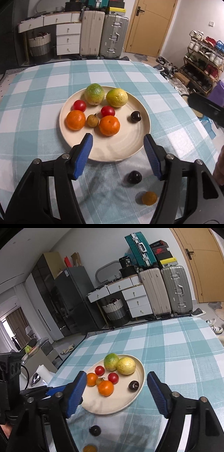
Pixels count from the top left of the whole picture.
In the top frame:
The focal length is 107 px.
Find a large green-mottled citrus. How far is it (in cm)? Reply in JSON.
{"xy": [94, 94], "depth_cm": 23.2}
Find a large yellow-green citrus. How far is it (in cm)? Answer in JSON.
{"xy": [117, 97], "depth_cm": 24.0}
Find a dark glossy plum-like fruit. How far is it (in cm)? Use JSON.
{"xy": [134, 116], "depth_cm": 24.2}
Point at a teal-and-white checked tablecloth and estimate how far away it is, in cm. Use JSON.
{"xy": [34, 96], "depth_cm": 24.3}
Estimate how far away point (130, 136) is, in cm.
22.5
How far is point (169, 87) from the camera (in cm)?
42.3
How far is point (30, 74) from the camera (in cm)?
30.8
